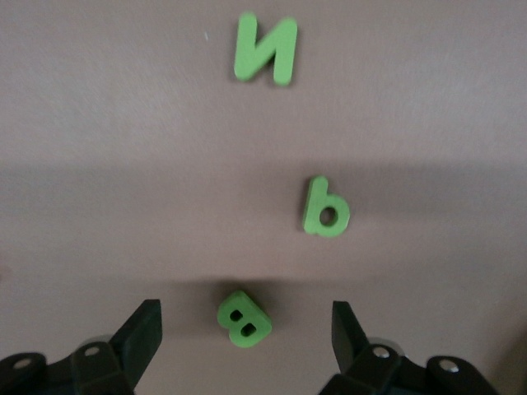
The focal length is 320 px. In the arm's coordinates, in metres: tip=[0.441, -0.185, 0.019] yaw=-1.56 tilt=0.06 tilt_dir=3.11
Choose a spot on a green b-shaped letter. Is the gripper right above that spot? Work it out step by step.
Green b-shaped letter: pixel (325, 208)
Going straight down, the gripper lands at: (248, 301)
Error right in the image ~ 0.046 m
Error up in the image ~ 0.054 m
Image right, in the arm's axes = (cos(yaw), sin(yaw)) = (cos(-1.56), sin(-1.56)) = (0.011, -1.000)
Image up, in the arm's axes = (-sin(yaw), cos(yaw)) = (1.000, 0.011)
Move = error right * image right + error up * image up = 0.046 * (0.011, -1.000) + 0.054 * (1.000, 0.011) = (0.055, -0.045) m
New position = tip + move = (0.441, -0.185) + (0.055, -0.045) = (0.496, -0.230) m
Length of the move = sqrt(0.055**2 + (-0.045)**2) = 0.071 m
Lined up (within 0.02 m)? 0.071 >= 0.02, so no
